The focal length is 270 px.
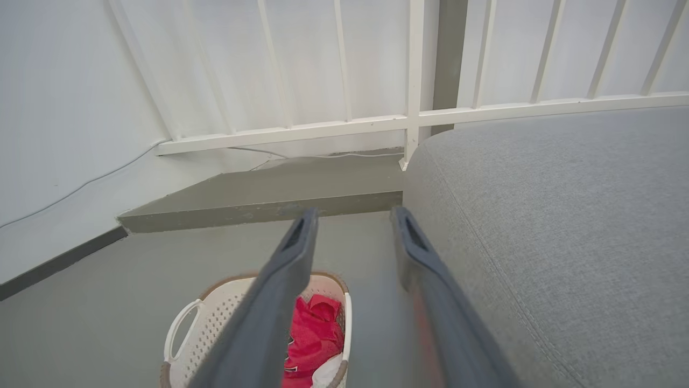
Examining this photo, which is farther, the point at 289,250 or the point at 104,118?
the point at 104,118

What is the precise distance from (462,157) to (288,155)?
82.5cm

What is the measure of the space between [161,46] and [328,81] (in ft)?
1.769

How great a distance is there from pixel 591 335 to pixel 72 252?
1.207 m

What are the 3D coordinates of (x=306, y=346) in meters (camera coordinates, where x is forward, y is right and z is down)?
(0.423, -0.062, 0.247)

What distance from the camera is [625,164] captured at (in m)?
0.313

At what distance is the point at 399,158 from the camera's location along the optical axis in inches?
38.84

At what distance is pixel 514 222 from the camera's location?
0.940 feet

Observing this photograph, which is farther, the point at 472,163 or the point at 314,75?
the point at 314,75

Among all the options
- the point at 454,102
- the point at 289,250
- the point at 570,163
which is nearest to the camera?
the point at 289,250

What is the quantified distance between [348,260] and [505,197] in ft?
1.475

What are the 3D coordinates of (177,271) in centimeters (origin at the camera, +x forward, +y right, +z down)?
(72.6, -47.0, 21.8)

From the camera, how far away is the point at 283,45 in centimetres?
92.3

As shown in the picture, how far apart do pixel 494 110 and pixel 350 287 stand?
0.686 metres

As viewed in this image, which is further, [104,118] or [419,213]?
[104,118]

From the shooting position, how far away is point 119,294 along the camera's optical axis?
677 millimetres

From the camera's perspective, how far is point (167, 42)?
781mm

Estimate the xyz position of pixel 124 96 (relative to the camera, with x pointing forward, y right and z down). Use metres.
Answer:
(0.755, -0.654, -0.287)

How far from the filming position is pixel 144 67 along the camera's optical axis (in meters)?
0.738

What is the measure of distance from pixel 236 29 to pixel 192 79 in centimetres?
22.3

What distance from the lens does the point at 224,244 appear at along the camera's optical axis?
0.794m

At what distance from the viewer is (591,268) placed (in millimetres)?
220

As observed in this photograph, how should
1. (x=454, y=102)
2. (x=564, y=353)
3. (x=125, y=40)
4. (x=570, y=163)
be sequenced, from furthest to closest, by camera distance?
(x=454, y=102), (x=125, y=40), (x=570, y=163), (x=564, y=353)
